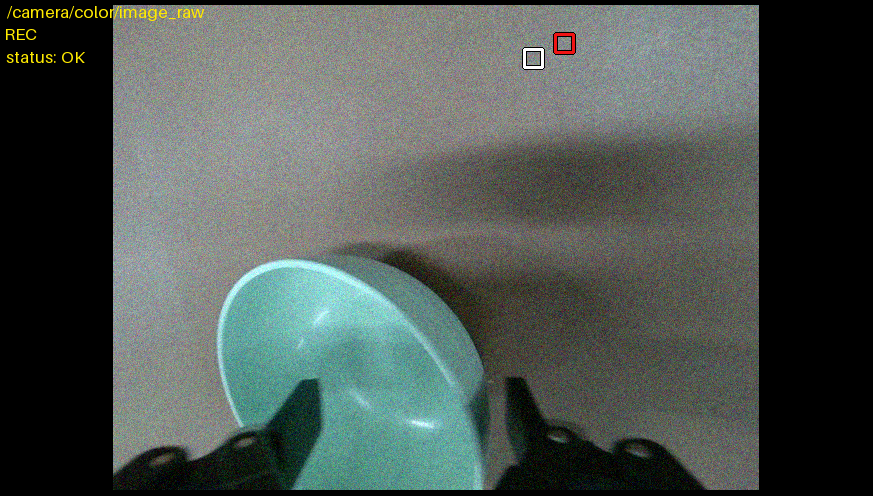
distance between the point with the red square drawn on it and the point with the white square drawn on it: 1 centimetre.
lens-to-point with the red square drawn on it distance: 13 centimetres.
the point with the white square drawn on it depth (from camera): 14 centimetres.
